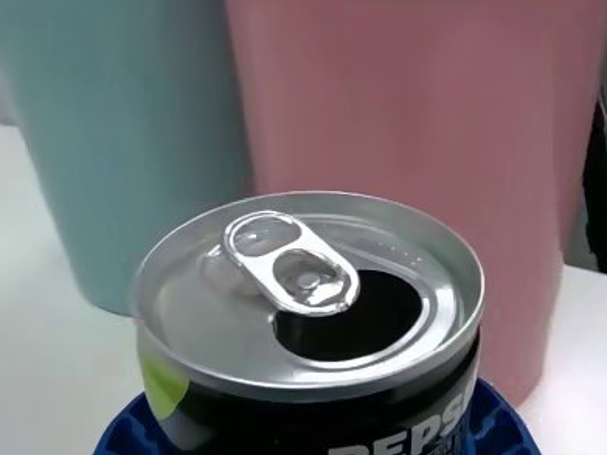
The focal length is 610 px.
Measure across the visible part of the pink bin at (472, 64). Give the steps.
Actual size ≈ 14.0 cm
Opposite edges: (242, 83), (583, 156)
Size in the image = √((583 − 242)² + (156 − 83)²) = 349 px
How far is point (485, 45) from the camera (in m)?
0.191
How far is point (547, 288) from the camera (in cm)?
27.0
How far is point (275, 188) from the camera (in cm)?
25.1
